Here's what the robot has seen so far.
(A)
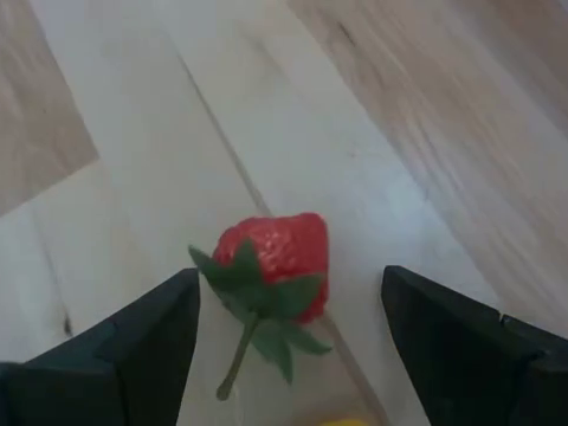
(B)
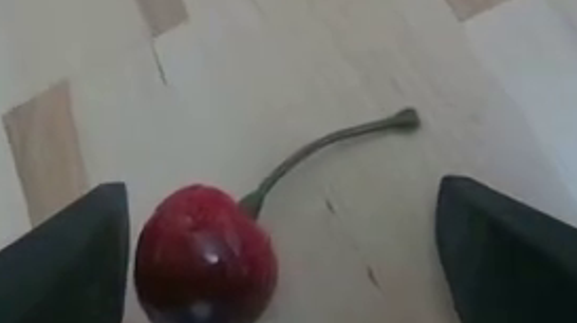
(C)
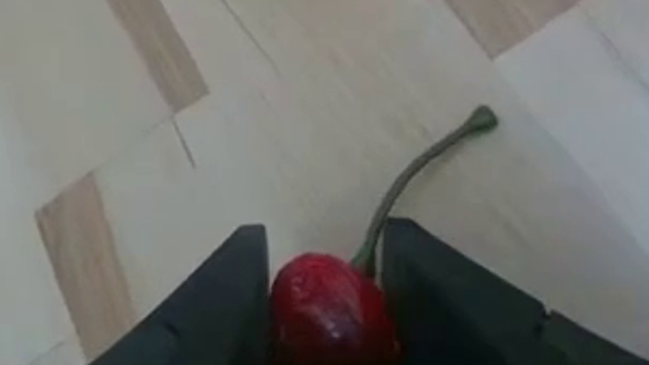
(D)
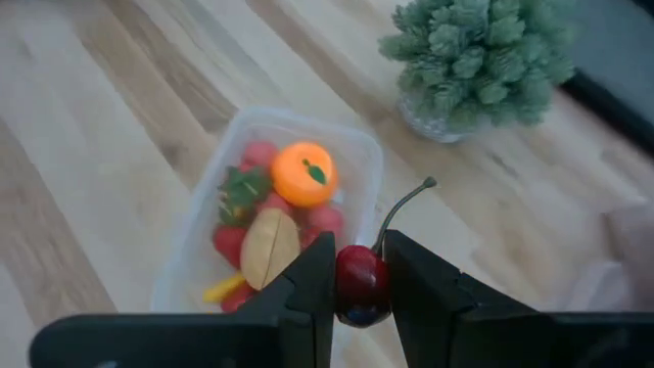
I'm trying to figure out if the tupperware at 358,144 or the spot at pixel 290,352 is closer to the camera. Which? spot at pixel 290,352
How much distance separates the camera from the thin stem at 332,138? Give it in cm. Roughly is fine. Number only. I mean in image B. 12
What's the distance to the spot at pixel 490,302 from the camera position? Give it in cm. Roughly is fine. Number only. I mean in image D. 6
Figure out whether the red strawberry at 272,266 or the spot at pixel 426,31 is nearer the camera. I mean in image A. red strawberry at 272,266
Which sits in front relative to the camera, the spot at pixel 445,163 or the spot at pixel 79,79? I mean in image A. spot at pixel 445,163
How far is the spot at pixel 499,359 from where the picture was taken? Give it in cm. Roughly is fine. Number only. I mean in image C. 7
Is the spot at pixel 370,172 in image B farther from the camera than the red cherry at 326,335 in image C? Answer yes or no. Yes.
